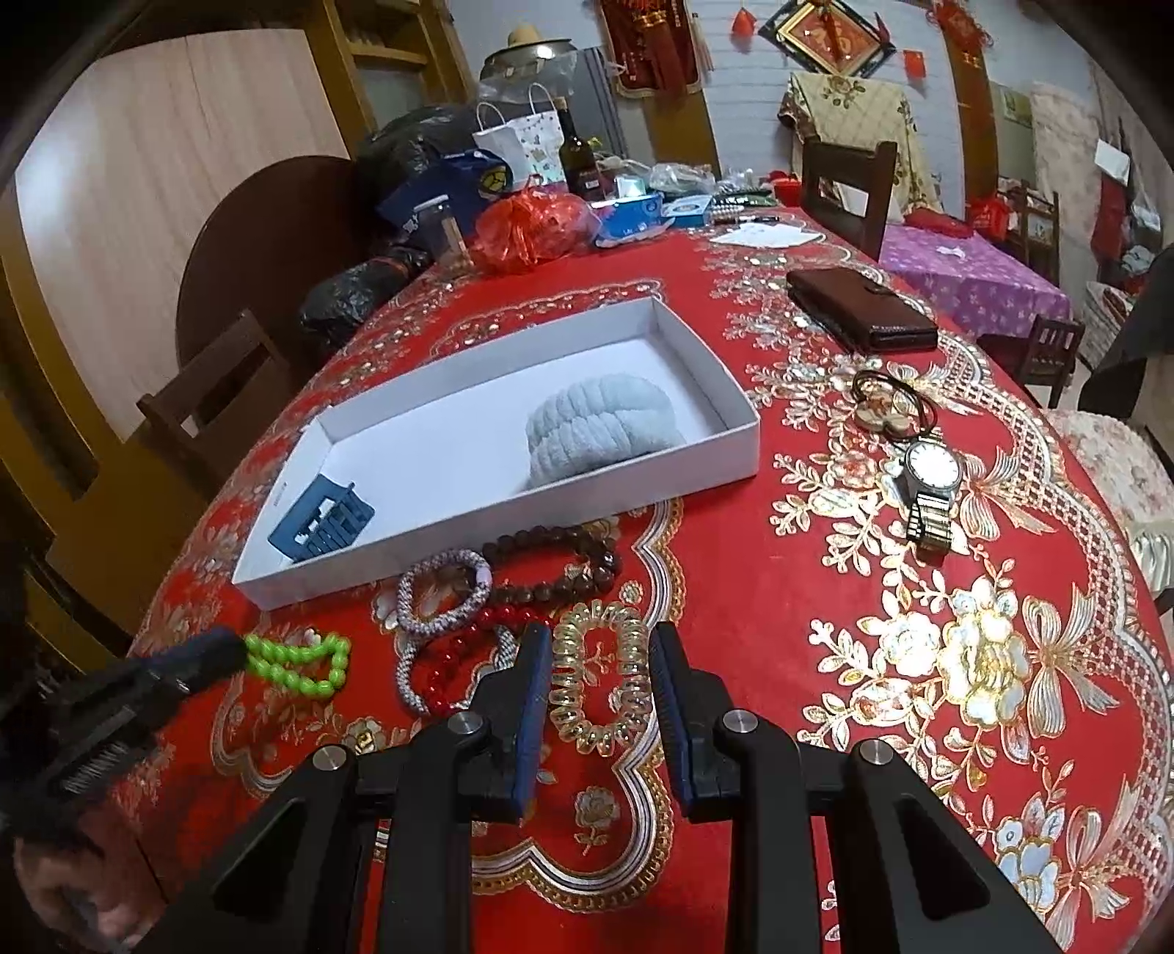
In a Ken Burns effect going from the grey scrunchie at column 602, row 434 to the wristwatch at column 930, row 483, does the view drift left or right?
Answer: right
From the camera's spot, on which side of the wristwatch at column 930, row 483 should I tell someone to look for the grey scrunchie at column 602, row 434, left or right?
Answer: left
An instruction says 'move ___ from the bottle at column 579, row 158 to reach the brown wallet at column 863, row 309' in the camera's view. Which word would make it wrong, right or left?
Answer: left
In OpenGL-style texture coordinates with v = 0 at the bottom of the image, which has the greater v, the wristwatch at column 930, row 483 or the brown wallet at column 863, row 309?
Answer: the brown wallet
